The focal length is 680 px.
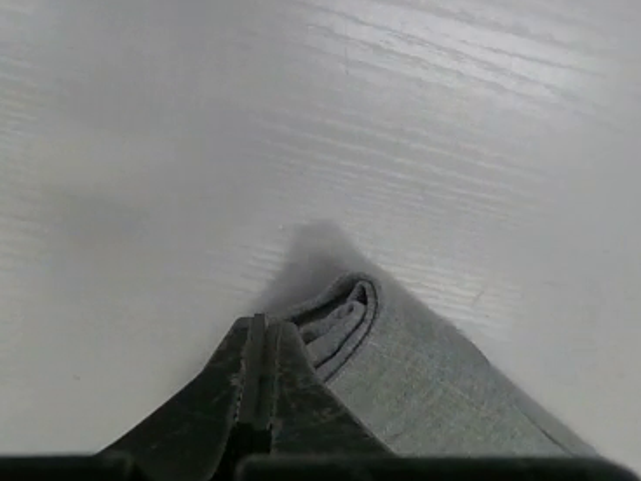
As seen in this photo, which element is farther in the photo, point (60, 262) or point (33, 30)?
point (60, 262)

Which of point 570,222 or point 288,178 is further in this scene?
point 570,222

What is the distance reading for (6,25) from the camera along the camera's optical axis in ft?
0.596

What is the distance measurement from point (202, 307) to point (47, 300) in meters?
0.049

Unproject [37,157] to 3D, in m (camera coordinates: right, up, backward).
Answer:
(-0.082, 0.024, -0.195)

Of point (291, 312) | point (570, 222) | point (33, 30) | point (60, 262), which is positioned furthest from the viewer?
point (570, 222)

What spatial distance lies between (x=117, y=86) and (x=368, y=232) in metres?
0.093

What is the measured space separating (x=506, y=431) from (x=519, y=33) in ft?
0.485

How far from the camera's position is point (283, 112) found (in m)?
0.210

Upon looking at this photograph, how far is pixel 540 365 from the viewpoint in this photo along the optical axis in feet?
0.897

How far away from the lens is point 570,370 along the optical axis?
0.279 metres

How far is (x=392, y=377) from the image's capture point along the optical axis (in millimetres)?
238

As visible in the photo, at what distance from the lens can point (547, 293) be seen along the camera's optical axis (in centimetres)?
26.2

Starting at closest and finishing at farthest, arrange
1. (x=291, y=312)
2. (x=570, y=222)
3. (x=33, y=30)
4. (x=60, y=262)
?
(x=33, y=30) → (x=60, y=262) → (x=291, y=312) → (x=570, y=222)

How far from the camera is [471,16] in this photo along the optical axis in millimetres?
216

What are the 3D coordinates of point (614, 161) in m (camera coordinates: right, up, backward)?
(0.105, 0.028, -0.249)

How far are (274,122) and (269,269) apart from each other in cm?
4.9

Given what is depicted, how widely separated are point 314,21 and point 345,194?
5.5 centimetres

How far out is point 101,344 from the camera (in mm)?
220

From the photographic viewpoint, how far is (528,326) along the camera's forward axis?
265 millimetres

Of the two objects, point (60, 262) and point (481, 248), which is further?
point (481, 248)

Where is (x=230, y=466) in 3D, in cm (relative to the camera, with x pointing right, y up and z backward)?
(-1.0, -2.4, -7.2)

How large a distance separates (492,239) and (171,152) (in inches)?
4.61
